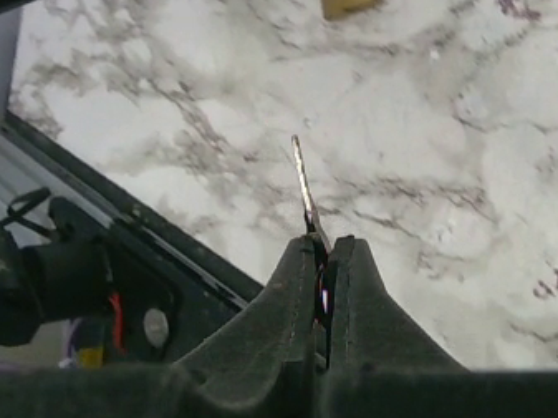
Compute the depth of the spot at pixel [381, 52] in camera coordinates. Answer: 14.1 inches
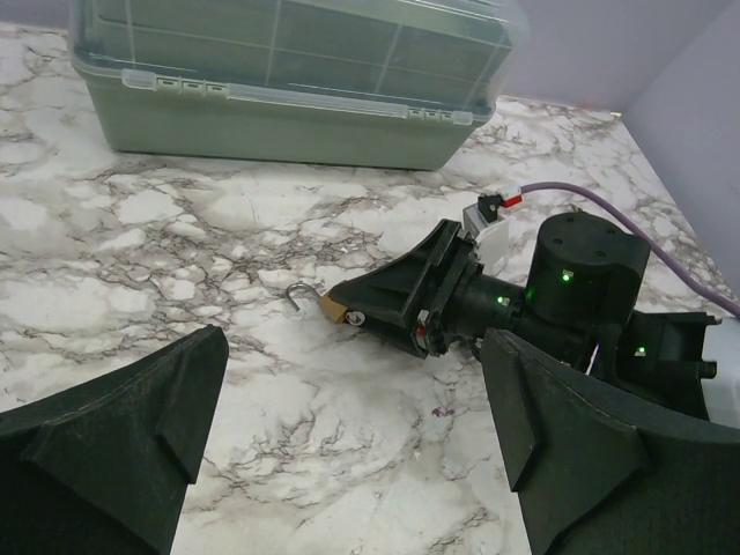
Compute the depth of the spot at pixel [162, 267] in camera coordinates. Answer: 16.6 inches
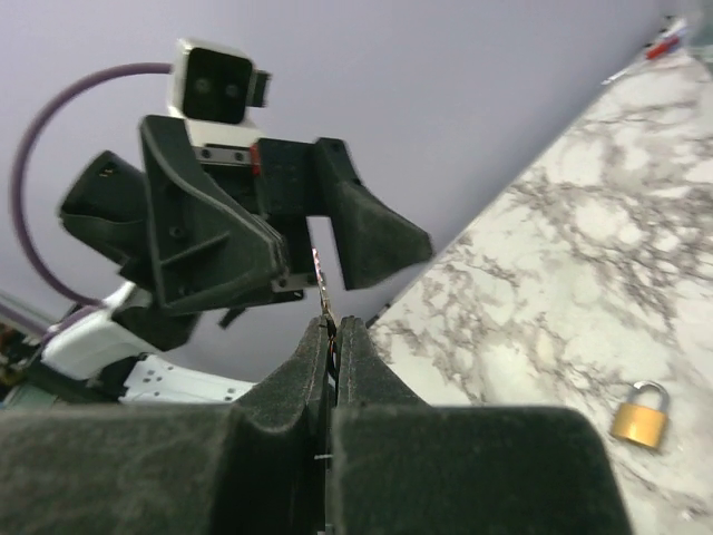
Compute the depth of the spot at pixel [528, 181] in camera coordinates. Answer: 27.2 inches
